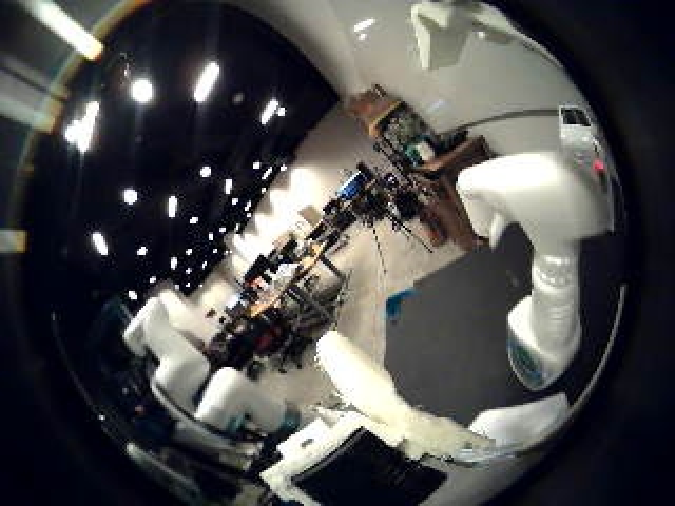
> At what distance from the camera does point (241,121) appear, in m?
~2.807 meters
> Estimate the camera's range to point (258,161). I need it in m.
~4.528 meters
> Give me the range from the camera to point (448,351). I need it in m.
~0.223 meters
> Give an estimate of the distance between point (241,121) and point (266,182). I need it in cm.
~312.1 centimeters
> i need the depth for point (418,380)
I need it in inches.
~8.7 inches
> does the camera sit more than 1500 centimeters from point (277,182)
no
